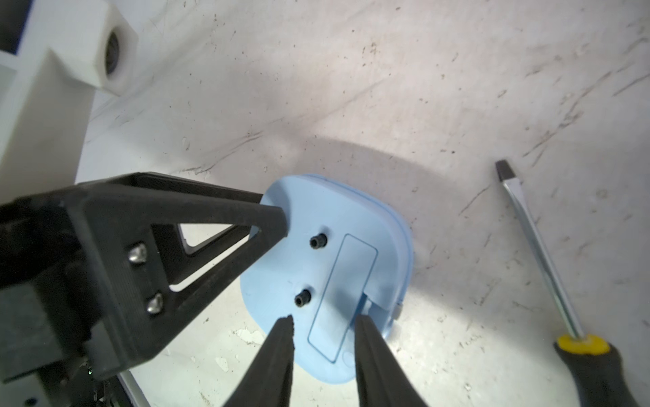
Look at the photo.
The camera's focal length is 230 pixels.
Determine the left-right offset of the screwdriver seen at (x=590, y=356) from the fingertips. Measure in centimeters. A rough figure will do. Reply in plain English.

The left/right gap between the gripper fingers and the screwdriver seen at (x=590, y=356) measures 10 cm to the right.

